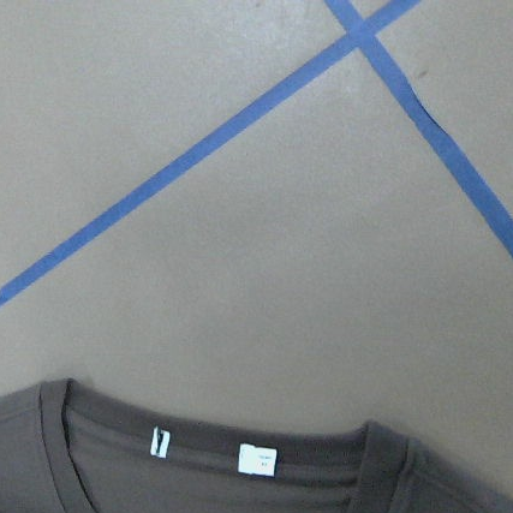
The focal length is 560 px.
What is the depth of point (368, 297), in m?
0.273
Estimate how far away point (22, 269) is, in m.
0.343
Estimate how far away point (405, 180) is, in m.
0.273
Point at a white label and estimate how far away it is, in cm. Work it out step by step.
Location: (257, 459)
Edges: (239, 457), (274, 463)
Size in the image = sqrt((274 - 239)^2 + (463 - 457)^2) = 36 px
True size ≈ 1.8 cm
Depth = focal length * true size / size in the image = 560 * 1.8 / 36 = 28.0 cm
